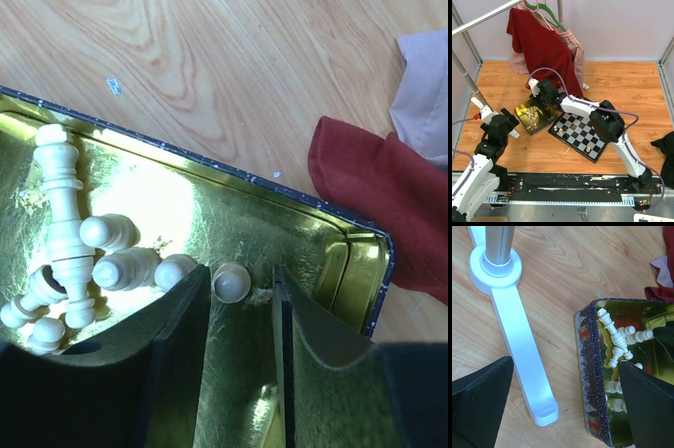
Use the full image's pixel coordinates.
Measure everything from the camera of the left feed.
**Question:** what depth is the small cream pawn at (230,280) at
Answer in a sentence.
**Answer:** The z-distance from the camera to the small cream pawn at (230,280) is 16.2 centimetres.

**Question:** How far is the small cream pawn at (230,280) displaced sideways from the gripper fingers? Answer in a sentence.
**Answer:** Laterally, the small cream pawn at (230,280) lies away from the gripper tips by 0.4 centimetres to the left.

